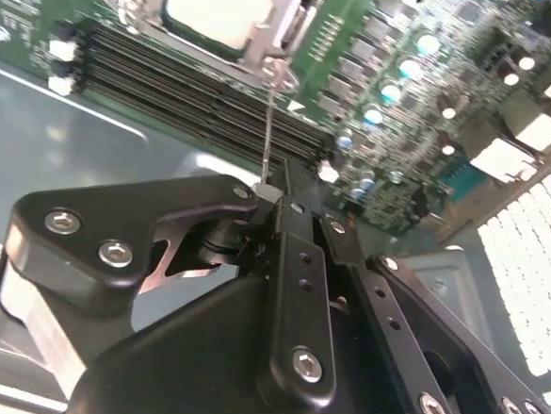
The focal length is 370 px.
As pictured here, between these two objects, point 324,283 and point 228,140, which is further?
point 228,140

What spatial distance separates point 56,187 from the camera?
0.171 meters

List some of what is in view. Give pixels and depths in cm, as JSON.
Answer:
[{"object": "cpu", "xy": [220, 11], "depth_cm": 16.4}]

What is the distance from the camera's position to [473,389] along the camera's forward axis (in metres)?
0.085

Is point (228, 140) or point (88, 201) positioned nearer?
point (88, 201)

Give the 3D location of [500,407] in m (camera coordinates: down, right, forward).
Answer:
(0.041, 0.046, 0.078)

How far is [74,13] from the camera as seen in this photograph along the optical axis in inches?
7.07

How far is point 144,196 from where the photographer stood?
0.087 meters

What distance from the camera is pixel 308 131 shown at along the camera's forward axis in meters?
0.206

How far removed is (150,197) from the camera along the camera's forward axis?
0.088 metres

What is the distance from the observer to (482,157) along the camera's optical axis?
175 mm

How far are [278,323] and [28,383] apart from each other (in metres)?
0.096

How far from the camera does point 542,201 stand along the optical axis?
16.6cm

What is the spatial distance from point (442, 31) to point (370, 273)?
0.128 metres

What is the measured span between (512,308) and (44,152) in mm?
226

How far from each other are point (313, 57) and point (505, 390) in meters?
0.154

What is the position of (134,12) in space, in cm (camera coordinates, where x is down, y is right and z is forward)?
(-9.2, -6.7, 17.2)

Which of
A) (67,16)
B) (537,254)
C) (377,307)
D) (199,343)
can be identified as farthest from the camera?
(67,16)
